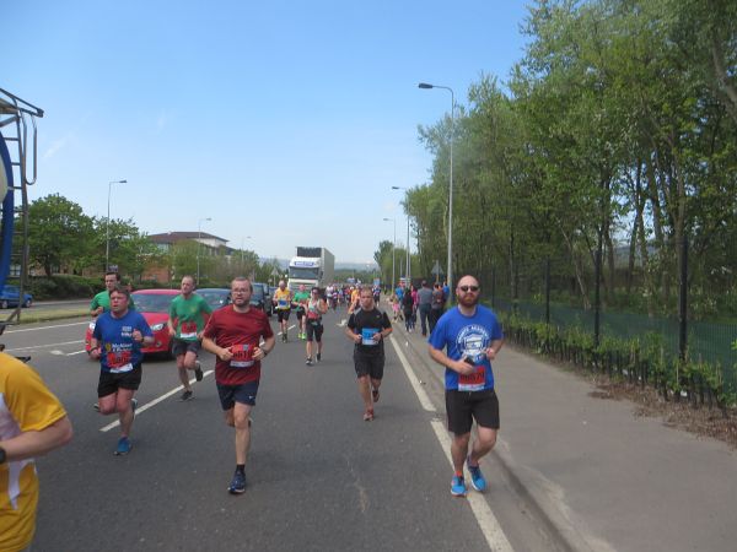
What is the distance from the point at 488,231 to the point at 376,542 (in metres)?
25.3

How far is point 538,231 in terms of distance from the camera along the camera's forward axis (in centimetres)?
2289

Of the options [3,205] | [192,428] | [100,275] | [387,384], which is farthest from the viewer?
[100,275]

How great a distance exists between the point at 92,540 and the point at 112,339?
2.46 meters

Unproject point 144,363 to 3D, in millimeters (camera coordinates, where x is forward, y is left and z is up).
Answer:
(12289, 4600, -1802)

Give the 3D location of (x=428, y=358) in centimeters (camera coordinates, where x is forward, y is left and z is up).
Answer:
(1380, -137, -191)

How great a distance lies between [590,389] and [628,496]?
4811 millimetres

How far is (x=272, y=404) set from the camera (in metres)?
8.41

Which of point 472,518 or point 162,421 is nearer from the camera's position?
point 472,518

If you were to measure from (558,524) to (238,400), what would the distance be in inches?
104

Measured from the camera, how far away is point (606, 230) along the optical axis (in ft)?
58.1

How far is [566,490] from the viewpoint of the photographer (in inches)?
184

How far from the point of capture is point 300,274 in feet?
133

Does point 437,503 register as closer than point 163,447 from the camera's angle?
Yes

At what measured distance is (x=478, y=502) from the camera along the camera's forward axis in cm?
467

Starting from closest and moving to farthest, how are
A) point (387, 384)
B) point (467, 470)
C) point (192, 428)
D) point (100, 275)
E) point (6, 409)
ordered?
point (6, 409) → point (467, 470) → point (192, 428) → point (387, 384) → point (100, 275)

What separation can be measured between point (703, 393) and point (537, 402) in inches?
79.1

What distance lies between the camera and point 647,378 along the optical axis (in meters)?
8.40

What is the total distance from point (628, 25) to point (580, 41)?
1732mm

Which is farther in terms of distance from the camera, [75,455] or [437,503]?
[75,455]

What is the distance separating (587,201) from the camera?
50.4 ft

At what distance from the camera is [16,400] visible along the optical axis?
82.0 inches

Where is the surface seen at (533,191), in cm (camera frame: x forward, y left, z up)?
(2083, -575, 293)
